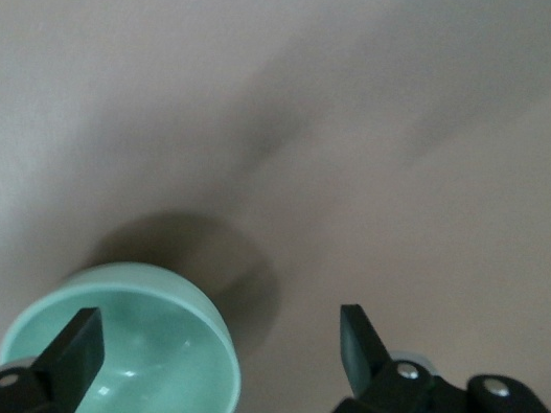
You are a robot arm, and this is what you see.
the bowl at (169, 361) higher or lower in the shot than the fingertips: lower
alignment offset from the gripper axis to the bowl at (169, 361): left 42 mm / down 85 mm
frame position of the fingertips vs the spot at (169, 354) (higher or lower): higher
